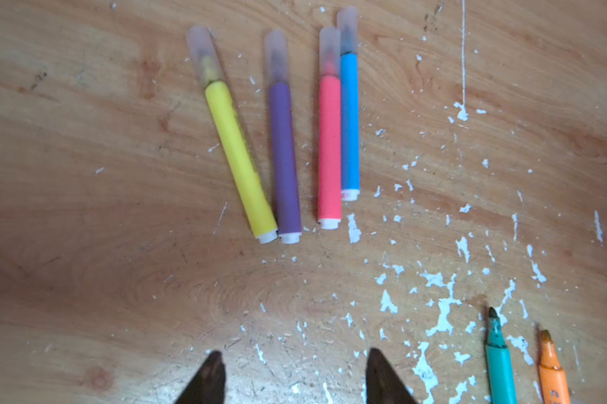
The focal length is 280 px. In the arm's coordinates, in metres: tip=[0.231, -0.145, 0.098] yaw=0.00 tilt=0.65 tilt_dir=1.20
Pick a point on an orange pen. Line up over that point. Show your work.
Orange pen: at (552, 380)
Spot straight below the gripper: (250, 311)
Error right in the picture: about 0.237 m
Error up in the picture: about -0.060 m
Picture right, in the arm's axes = (cos(yaw), sin(yaw)) = (cos(0.00), sin(0.00)) = (1.000, 0.000)
Picture up, in the arm's axes = (-sin(yaw), cos(yaw)) = (0.000, 1.000)
Move = error right * picture right + error up * picture up = 0.237 * (1.000, 0.000) + (-0.060) * (0.000, 1.000) = (0.237, -0.060) m
New position = tip + move = (0.231, -0.145) + (0.237, -0.060) = (0.468, -0.205) m
Length of the move = sqrt(0.237^2 + (-0.060)^2) = 0.244 m
Lined up before moving (within 0.02 m)? 0.244 >= 0.02, so no
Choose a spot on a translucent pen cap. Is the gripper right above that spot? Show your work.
Translucent pen cap: at (198, 37)
Spot straight below the gripper: (250, 311)
Error right in the picture: about -0.038 m
Error up in the picture: about 0.164 m
Picture right, in the arm's axes = (cos(yaw), sin(yaw)) = (cos(0.00), sin(0.00)) = (1.000, 0.000)
Picture up, in the arm's axes = (-sin(yaw), cos(yaw)) = (0.000, 1.000)
Move = error right * picture right + error up * picture up = -0.038 * (1.000, 0.000) + 0.164 * (0.000, 1.000) = (-0.038, 0.164) m
New position = tip + move = (0.231, -0.145) + (-0.038, 0.164) = (0.193, 0.019) m
Length of the move = sqrt((-0.038)^2 + 0.164^2) = 0.168 m
Lined up (within 0.02 m)? 0.168 >= 0.02, so no
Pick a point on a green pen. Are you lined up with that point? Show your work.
Green pen: at (500, 365)
Spot straight below the gripper: (250, 311)
Error right in the picture: about 0.184 m
Error up in the picture: about -0.044 m
Picture right, in the arm's axes = (cos(yaw), sin(yaw)) = (cos(0.00), sin(0.00)) = (1.000, 0.000)
Picture up, in the arm's axes = (-sin(yaw), cos(yaw)) = (0.000, 1.000)
Move = error right * picture right + error up * picture up = 0.184 * (1.000, 0.000) + (-0.044) * (0.000, 1.000) = (0.184, -0.044) m
New position = tip + move = (0.231, -0.145) + (0.184, -0.044) = (0.415, -0.189) m
Length of the move = sqrt(0.184^2 + (-0.044)^2) = 0.189 m
Lined up (within 0.02 m)? 0.189 >= 0.02, so no
